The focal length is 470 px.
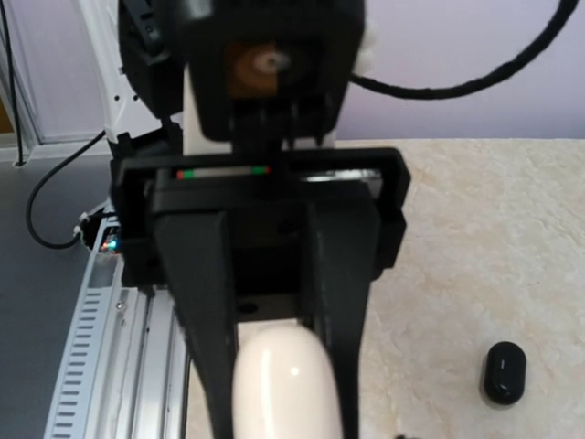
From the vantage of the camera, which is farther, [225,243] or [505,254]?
[505,254]

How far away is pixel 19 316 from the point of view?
1.549 feet

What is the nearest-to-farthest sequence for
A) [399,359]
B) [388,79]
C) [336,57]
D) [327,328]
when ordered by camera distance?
[336,57] → [327,328] → [399,359] → [388,79]

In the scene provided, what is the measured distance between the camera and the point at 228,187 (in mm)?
142

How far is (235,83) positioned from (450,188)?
1.915 feet

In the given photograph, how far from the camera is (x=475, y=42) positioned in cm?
66.0

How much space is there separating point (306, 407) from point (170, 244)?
0.201 feet

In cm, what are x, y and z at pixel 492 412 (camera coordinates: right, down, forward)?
(19.2, 18.0, 39.8)

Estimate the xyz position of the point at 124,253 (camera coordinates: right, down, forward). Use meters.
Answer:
(-0.057, 0.012, 0.159)

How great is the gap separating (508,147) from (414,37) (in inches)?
9.17

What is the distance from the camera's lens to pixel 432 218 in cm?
58.5

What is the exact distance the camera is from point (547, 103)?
2.433 ft

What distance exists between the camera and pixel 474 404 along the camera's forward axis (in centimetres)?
40.4

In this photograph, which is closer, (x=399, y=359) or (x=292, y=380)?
(x=292, y=380)

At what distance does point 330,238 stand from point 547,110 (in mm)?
788

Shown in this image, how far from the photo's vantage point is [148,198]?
14.9 centimetres

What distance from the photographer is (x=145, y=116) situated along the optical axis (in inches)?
17.09

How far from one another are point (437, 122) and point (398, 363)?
464 mm

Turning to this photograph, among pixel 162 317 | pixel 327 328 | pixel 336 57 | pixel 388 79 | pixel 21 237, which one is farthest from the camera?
pixel 388 79

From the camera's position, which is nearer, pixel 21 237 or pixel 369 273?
pixel 369 273

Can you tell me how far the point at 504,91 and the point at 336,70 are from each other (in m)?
0.745

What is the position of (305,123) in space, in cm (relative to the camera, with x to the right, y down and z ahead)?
(0.4, -2.2, 10.4)

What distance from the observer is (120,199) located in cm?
14.6
